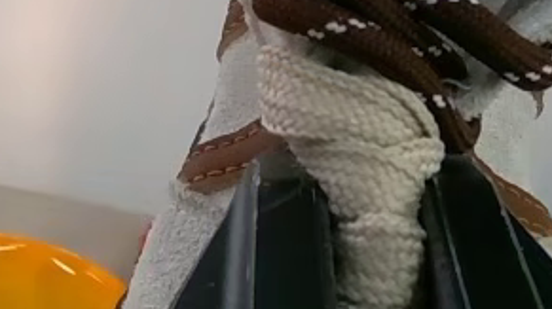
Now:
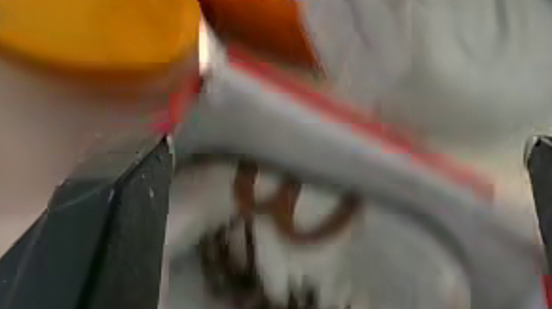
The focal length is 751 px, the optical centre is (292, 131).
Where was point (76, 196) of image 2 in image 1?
on the gripper
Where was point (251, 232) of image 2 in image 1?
out of view
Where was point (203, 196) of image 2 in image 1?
out of view
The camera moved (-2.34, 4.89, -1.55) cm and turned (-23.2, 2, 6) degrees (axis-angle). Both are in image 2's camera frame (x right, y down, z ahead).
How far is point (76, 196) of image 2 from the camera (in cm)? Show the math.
Match in image 1: it moves with the camera, so can't triangulate
Depth ≈ 7.7 cm
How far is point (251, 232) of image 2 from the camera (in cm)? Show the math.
Match in image 1: out of view, so can't triangulate
Depth ≈ 33.1 cm
